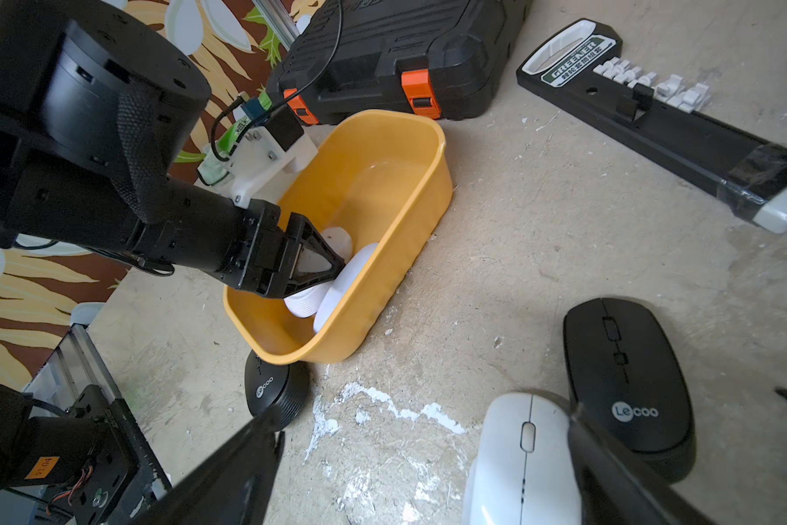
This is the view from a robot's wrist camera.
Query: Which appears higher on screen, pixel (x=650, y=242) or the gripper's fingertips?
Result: Pixel (x=650, y=242).
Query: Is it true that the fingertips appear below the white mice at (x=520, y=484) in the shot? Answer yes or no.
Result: No.
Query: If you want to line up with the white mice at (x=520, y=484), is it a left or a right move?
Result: Right.
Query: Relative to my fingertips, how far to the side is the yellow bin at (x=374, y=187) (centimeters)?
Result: 5.6 centimeters left.
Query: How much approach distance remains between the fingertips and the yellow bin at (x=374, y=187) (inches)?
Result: 11.8 inches.
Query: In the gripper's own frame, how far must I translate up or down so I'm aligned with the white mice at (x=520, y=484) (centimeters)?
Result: 9.3 centimeters down.
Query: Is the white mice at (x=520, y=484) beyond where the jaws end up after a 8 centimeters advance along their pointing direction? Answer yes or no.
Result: No.
